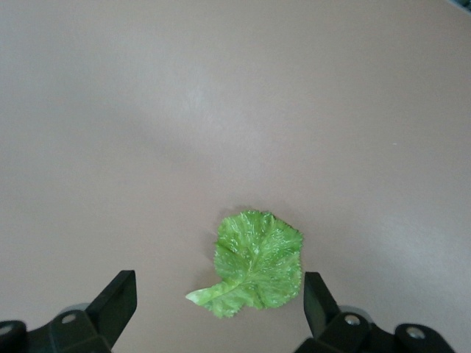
gripper advance to level with the leaf at [255, 262]: 193 mm.
lateral move to align with the leaf at [255, 262]: Right: 32 mm.
